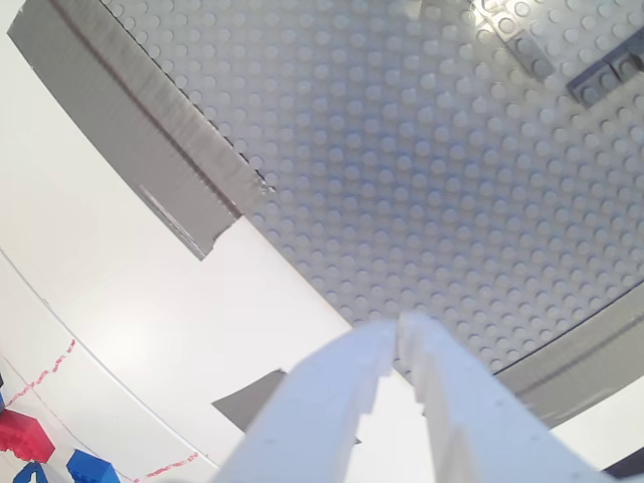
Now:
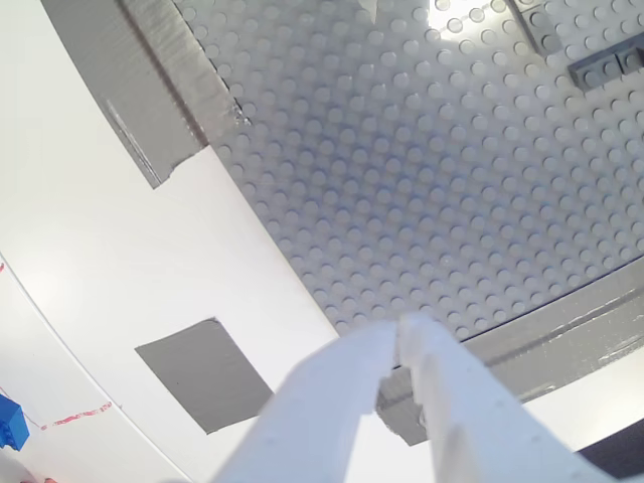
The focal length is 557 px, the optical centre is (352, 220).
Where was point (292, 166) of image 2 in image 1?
[322, 225]
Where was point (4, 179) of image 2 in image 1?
[61, 265]
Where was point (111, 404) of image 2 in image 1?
[197, 454]
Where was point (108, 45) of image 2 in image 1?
[130, 135]
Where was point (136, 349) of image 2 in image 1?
[213, 404]
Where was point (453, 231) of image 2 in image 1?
[485, 264]
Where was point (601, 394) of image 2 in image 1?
out of view
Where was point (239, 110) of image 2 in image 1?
[262, 180]
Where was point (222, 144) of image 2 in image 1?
[254, 213]
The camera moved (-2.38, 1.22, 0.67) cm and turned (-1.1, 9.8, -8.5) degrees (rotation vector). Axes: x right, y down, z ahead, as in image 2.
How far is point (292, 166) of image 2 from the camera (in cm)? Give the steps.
Match in image 1: (322, 225)
Lens distortion: small
With the camera's turn undone = (322, 225) rotated by (1.1, -9.8, 8.5) degrees = (225, 203)
Disparity in x = 225 - 292 = -67 px
Pixels from centre = 225 - 352 = -127 px
Depth = (focal length * move right - pixels from centre * move ahead) / disparity = (557 * (-2.38) - (-127) * 0.67) / (-67) = (-1325.66 - (-85.09)) / (-67) = -1240.57 / (-67) = 18.5 cm
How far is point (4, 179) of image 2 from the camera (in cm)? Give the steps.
Match in image 1: (61, 265)
Lens distortion: too large to triangulate
Depth by eye: about 20.2 cm
